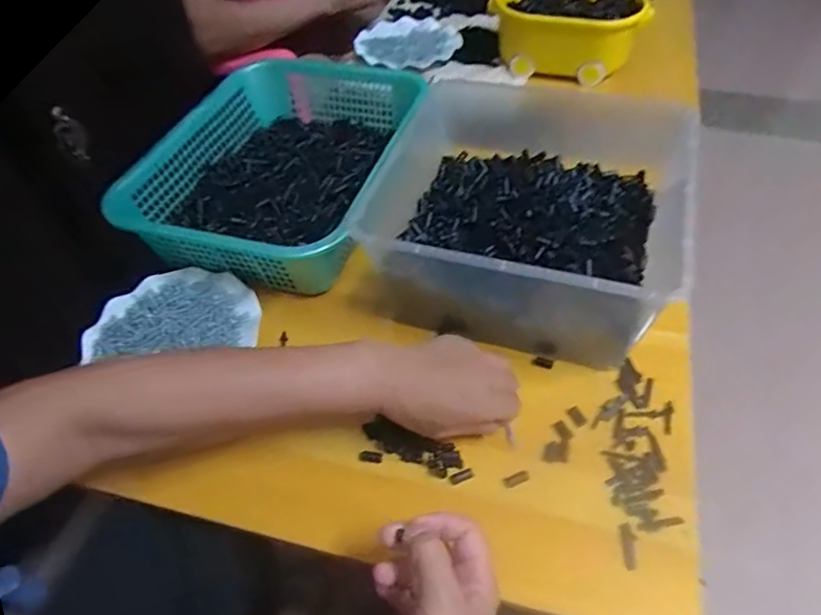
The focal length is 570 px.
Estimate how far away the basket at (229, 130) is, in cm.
73.8
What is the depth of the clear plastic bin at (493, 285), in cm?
65.3
